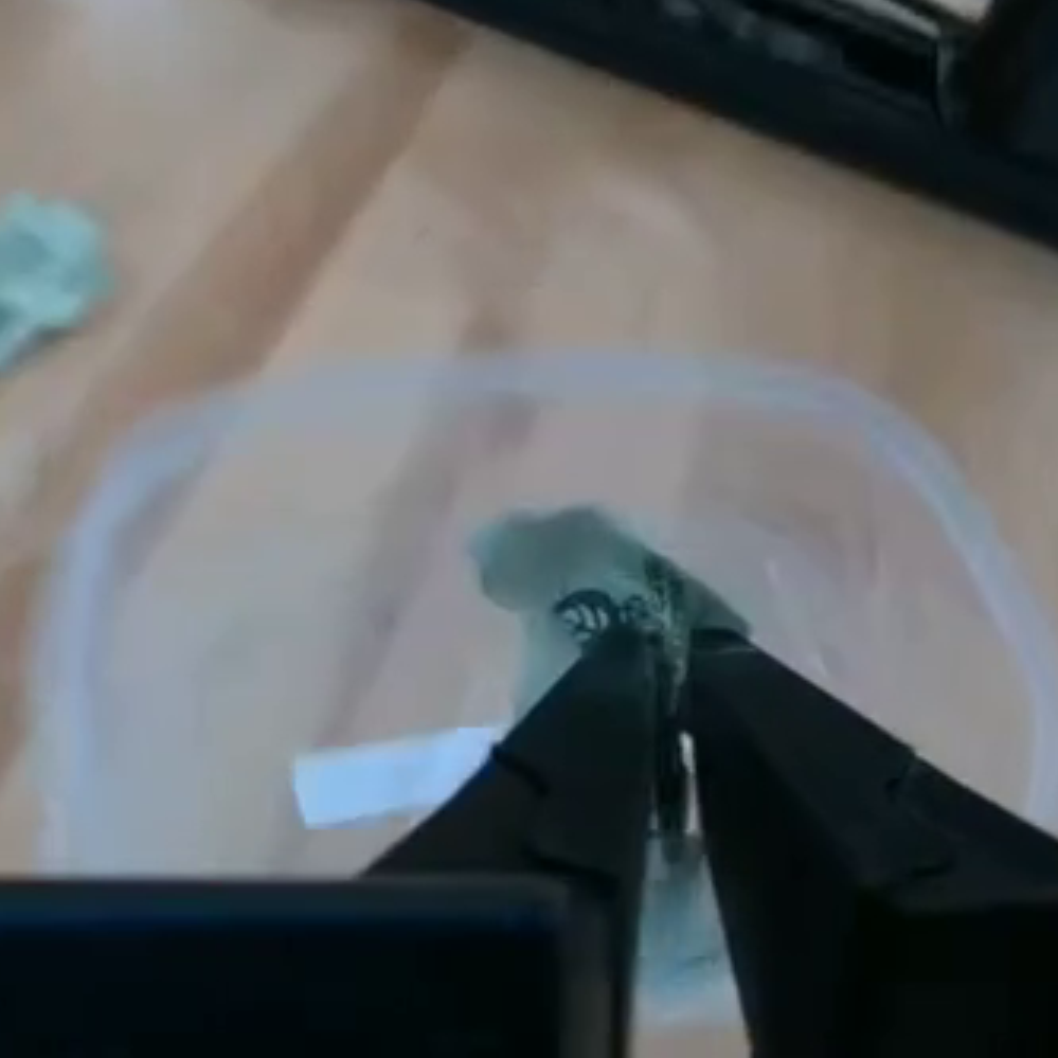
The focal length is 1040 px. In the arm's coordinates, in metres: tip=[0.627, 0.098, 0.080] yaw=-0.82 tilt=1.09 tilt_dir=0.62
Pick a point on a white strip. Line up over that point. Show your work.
White strip: pixel (395, 773)
Spot straight below the gripper: (527, 896)
Gap right in the image ≈ -0.022 m
Gap up in the image ≈ 0.016 m
Image right, in the arm's axes = (cos(yaw), sin(yaw)) = (cos(-0.82), sin(-0.82)) = (0.682, -0.731)
Image up, in the arm's axes = (-sin(yaw), cos(yaw)) = (0.731, 0.682)
Move = gap right * image right + gap up * image up = -0.022 * (0.682, -0.731) + 0.016 * (0.731, 0.682) = (-0.003, 0.027) m
New position = tip + move = (0.627, 0.098) + (-0.003, 0.027) = (0.624, 0.125) m
Length of the move = sqrt((-0.003)^2 + 0.027^2) = 0.027 m
Lined up before moving (within 0.02 m)? 0.027 >= 0.02, so no
